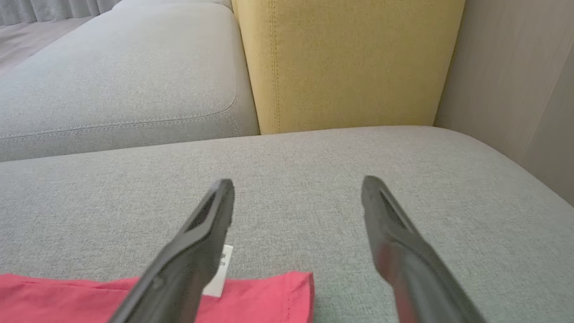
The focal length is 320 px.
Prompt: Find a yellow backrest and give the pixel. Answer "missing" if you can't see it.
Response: <350, 15>

